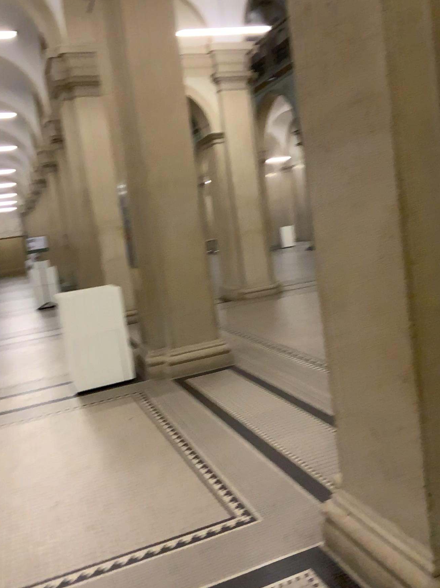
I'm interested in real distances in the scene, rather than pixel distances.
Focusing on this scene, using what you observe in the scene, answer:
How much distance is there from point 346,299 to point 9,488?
260 centimetres

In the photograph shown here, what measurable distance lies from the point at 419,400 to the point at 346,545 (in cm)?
83

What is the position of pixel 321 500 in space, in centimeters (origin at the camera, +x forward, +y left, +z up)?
(285, -53, -109)

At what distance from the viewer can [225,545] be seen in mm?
2546

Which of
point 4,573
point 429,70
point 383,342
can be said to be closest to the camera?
point 429,70

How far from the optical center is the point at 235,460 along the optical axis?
3.42 m

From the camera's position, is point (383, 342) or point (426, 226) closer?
point (426, 226)

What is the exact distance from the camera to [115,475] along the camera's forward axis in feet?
11.3

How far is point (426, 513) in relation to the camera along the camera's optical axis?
187 centimetres

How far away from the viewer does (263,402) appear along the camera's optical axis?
4.42 meters

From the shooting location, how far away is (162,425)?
4.19 m

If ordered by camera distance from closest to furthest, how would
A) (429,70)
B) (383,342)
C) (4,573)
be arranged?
(429,70) < (383,342) < (4,573)

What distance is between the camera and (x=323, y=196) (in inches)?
82.6

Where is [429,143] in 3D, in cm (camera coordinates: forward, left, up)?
(174, -68, 49)

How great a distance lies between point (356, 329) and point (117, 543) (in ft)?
5.41

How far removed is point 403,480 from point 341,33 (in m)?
1.59

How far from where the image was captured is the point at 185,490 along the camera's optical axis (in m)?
3.12

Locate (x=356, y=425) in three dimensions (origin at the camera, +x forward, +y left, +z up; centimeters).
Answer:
(215, -55, -52)

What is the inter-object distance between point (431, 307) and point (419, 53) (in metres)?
0.82

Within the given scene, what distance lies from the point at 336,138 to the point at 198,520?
6.58 feet

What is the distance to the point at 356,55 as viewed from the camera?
1776 mm
